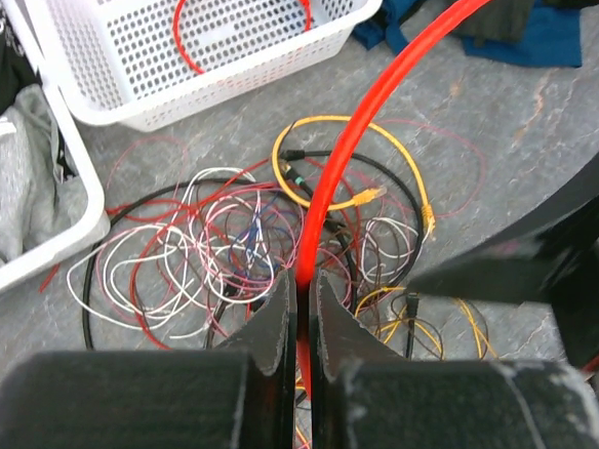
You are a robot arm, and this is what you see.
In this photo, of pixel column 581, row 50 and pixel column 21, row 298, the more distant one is pixel column 581, row 50.
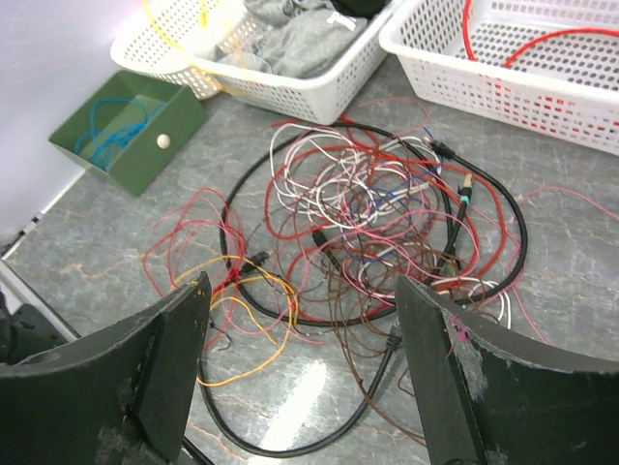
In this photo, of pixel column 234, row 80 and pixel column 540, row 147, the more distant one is pixel column 234, row 80.
